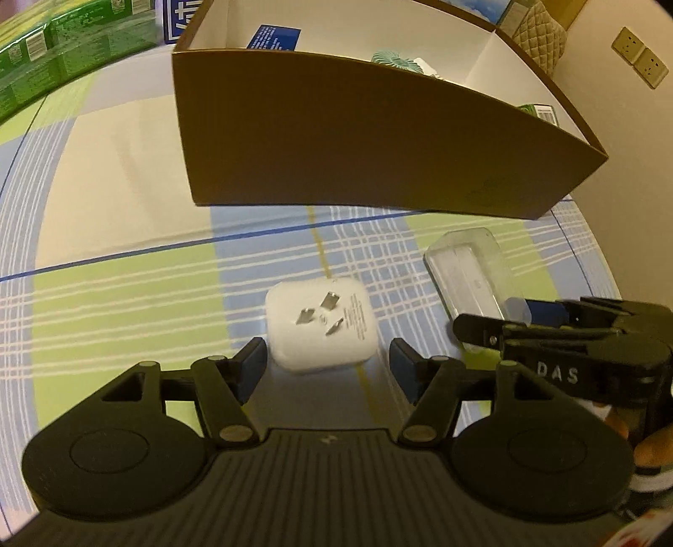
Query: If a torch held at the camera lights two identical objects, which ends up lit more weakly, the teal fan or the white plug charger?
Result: the teal fan
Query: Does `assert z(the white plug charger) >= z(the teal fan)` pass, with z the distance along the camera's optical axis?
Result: no
